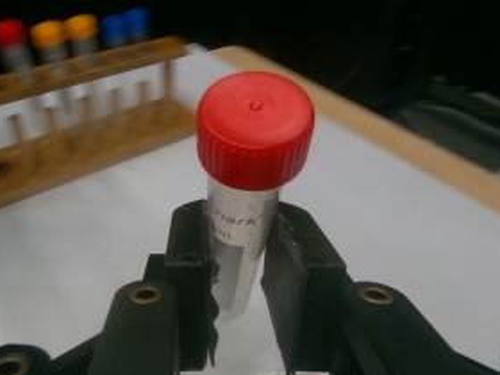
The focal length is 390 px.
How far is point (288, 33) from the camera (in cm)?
148.1
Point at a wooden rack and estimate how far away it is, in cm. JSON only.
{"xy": [16, 170], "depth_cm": 35.5}
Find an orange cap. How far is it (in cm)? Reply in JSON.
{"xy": [83, 24], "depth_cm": 32.9}
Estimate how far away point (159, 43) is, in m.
0.400
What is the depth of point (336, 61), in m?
1.478
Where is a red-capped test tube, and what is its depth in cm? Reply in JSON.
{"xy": [256, 116], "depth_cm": 5.7}
